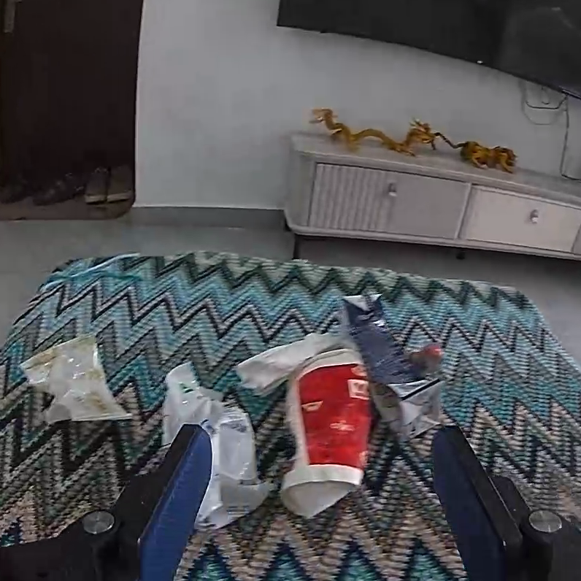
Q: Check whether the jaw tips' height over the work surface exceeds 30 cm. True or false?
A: false
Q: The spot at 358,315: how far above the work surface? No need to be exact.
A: 4 cm
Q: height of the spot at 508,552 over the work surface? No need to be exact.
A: 18 cm
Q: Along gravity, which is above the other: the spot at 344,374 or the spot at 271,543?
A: the spot at 344,374
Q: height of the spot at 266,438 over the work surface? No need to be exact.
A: 0 cm
